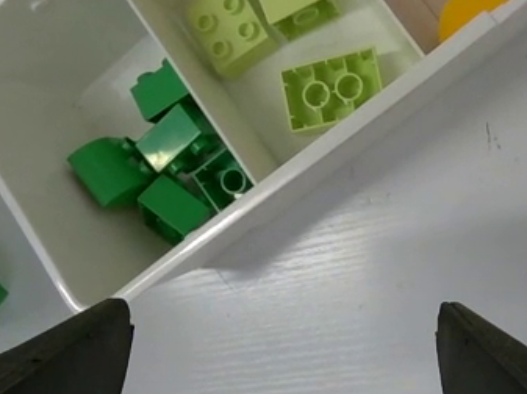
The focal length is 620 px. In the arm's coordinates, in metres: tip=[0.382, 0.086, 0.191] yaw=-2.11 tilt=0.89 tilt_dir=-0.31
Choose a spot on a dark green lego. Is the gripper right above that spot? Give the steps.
Dark green lego: at (174, 213)
Where the gripper would land: (387, 271)
Offset right in the picture ~ -0.101 m
Offset up in the picture ~ 0.028 m
Picture right, in the arm's axes = (cos(yaw), sin(yaw)) = (cos(-2.11), sin(-2.11)) = (-0.513, -0.858)
Picture up, in the arm's axes = (-sin(yaw), cos(yaw)) = (0.858, -0.513)
Move = offset right * picture right + offset up * picture up = -0.101 * (-0.513, -0.858) + 0.028 * (0.858, -0.513) = (0.076, 0.072) m
New position = tip + move = (0.382, 0.086) + (0.076, 0.072) = (0.458, 0.158) m
Distance to move = sqrt(0.076**2 + 0.072**2) = 0.105 m
Lined up (within 0.02 m)? 0.105 >= 0.02, so no
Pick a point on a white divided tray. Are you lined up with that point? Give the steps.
White divided tray: at (35, 77)
Where the gripper would land: (387, 271)
Offset right in the picture ~ -0.173 m
Offset up in the picture ~ 0.098 m
Picture right, in the arm's axes = (cos(yaw), sin(yaw)) = (cos(-2.11), sin(-2.11)) = (-0.513, -0.858)
Picture up, in the arm's axes = (-sin(yaw), cos(yaw)) = (0.858, -0.513)
Move = offset right * picture right + offset up * picture up = -0.173 * (-0.513, -0.858) + 0.098 * (0.858, -0.513) = (0.173, 0.098) m
New position = tip + move = (0.382, 0.086) + (0.173, 0.098) = (0.555, 0.184) m
Distance to move = sqrt(0.173**2 + 0.098**2) = 0.199 m
Lined up (within 0.02 m)? 0.199 >= 0.02, so no
